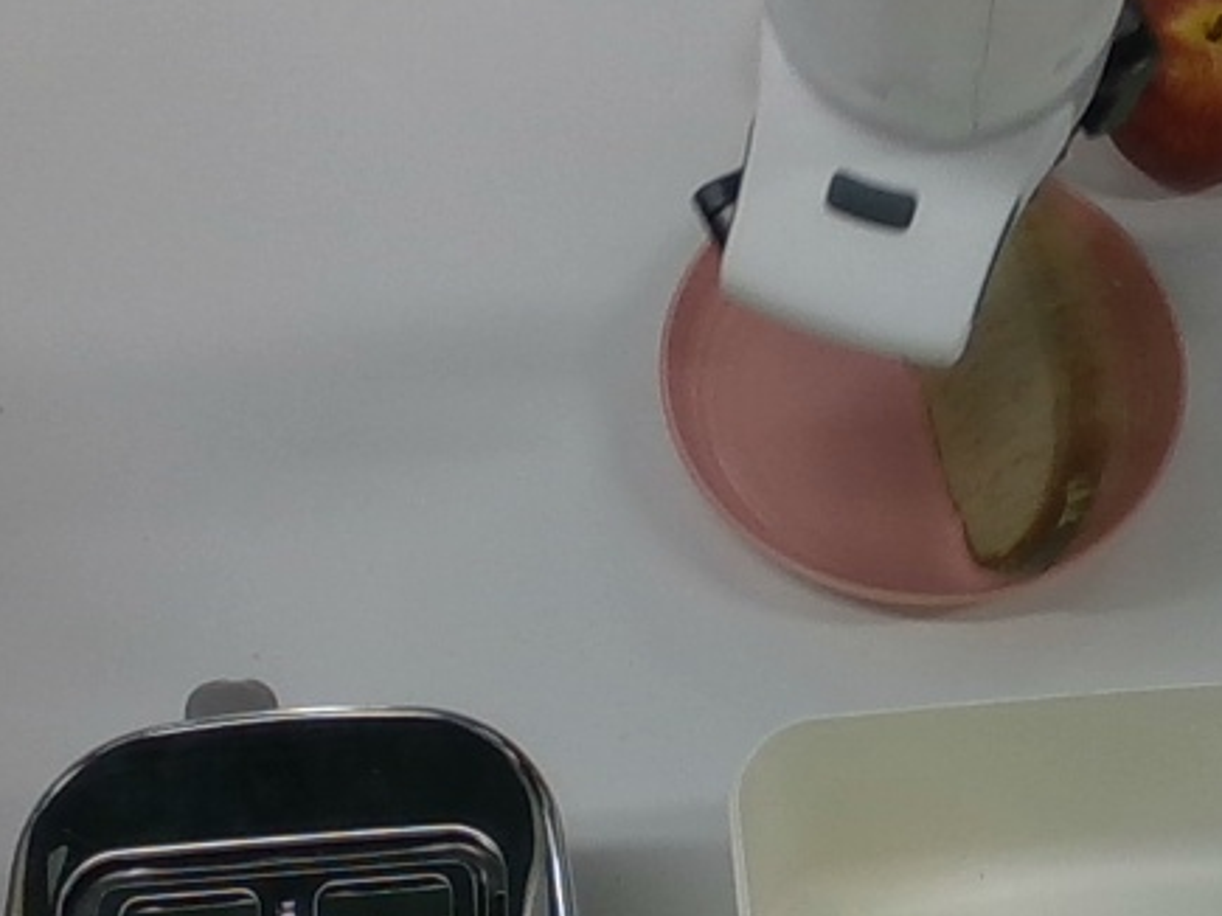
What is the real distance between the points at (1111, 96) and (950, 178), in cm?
15.7
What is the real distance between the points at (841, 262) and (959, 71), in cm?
7.3
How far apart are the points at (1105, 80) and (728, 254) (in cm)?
17.3
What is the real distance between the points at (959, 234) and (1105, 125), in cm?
18.1
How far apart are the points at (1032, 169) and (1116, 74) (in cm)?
13.4
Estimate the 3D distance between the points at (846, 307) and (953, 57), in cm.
8.7
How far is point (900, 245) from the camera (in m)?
0.606
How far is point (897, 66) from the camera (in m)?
0.555
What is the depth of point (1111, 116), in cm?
76.1
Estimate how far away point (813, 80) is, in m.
0.592
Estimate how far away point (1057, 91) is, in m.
0.592
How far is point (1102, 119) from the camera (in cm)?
75.7
